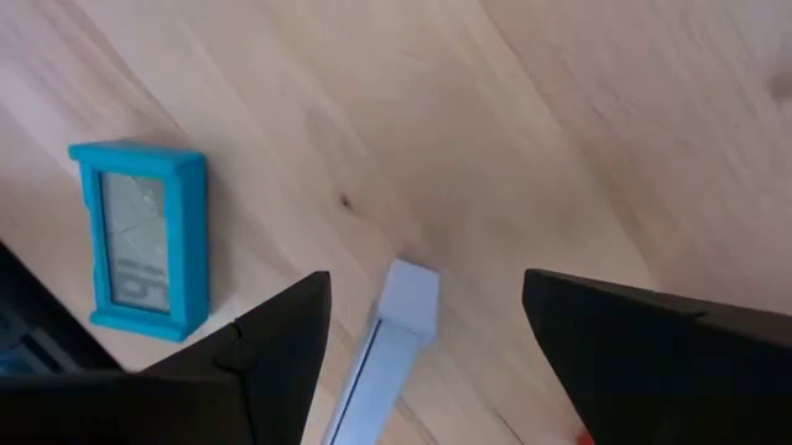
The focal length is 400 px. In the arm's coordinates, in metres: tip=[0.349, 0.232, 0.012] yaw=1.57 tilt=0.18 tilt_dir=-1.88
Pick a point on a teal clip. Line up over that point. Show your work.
Teal clip: pixel (137, 235)
Going straight down, the gripper lands at: (433, 286)
Gap right in the picture ≈ -0.095 m
Gap up in the picture ≈ 0.007 m
Picture right, in the arm's axes = (cos(yaw), sin(yaw)) = (cos(1.57), sin(1.57)) = (0.001, 1.000)
Picture up, in the arm's axes = (-sin(yaw), cos(yaw)) = (-1.000, 0.001)
Move = gap right × picture right + gap up × picture up = -0.095 × (0.001, 1.000) + 0.007 × (-1.000, 0.001) = (-0.007, -0.095) m
Target = tip + move = (0.349, 0.232) + (-0.007, -0.095) = (0.342, 0.137) m
Distance to move = √((-0.007)² + (-0.095)²) = 0.095 m
Lined up already (within 0.02 m)? 0.095 ≥ 0.02, so no
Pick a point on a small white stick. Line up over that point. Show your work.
Small white stick: pixel (399, 333)
Going straight down, the gripper lands at: (433, 286)
Gap right in the picture ≈ -0.007 m
Gap up in the picture ≈ -0.006 m
Picture right, in the arm's axes = (cos(yaw), sin(yaw)) = (cos(1.57), sin(1.57)) = (0.001, 1.000)
Picture up, in the arm's axes = (-sin(yaw), cos(yaw)) = (-1.000, 0.001)
Move = gap right × picture right + gap up × picture up = -0.007 × (0.001, 1.000) + (-0.006) × (-1.000, 0.001) = (0.006, -0.007) m
Target = tip + move = (0.349, 0.232) + (0.006, -0.007) = (0.355, 0.225) m
Distance to move = √(0.006² + (-0.007)²) = 0.009 m
Lined up already (within 0.02 m)? 0.009 < 0.02, so yes
